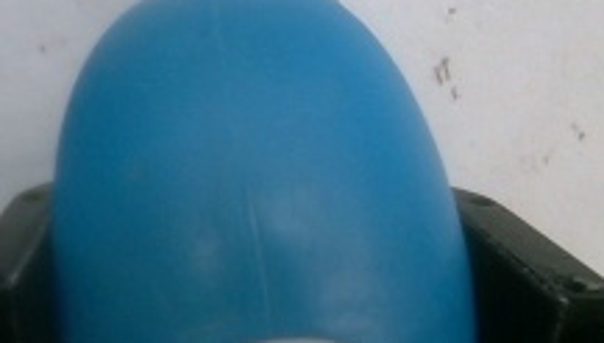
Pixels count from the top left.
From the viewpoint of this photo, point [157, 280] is 7.3 cm away.
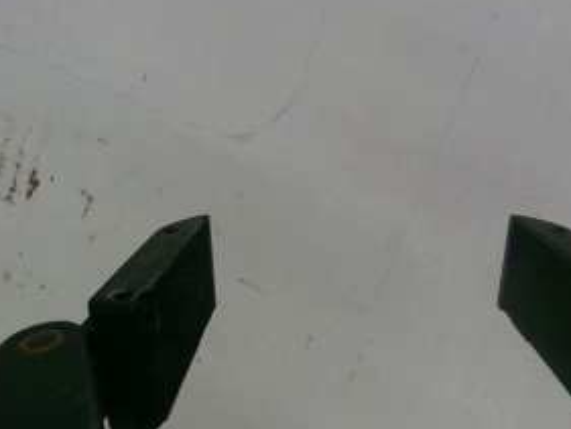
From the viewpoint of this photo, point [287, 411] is 22.5 cm away.
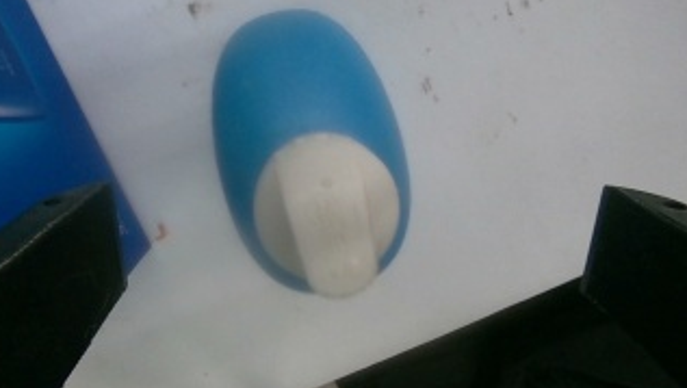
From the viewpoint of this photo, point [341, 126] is 11.0 cm away.
